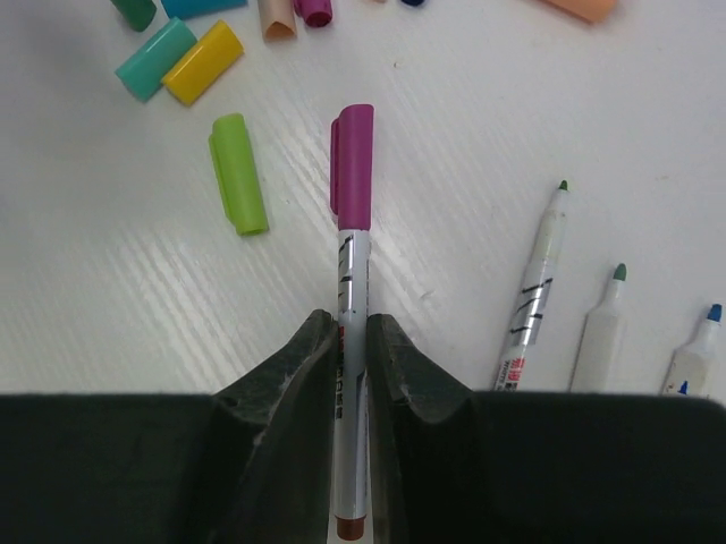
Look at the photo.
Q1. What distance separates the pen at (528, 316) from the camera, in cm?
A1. 16.0 cm

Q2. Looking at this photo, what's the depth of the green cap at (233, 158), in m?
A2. 0.154 m

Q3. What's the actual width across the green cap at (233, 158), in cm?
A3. 1.4 cm

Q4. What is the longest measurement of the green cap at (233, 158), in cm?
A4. 4.2 cm

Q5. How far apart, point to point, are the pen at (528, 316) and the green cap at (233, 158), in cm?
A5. 11.9 cm

